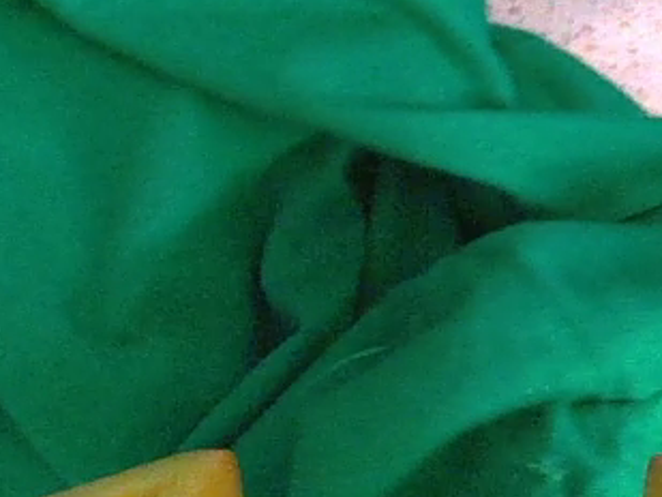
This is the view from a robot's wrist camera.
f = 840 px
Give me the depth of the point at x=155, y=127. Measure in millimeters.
Approx. 168 mm
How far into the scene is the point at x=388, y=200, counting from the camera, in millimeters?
Approx. 183 mm
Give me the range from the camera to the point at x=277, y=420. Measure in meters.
Approx. 0.149 m
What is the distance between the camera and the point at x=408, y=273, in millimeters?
Approx. 182 mm
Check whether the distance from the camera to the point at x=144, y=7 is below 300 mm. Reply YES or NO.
YES
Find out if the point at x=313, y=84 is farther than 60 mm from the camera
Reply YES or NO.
YES
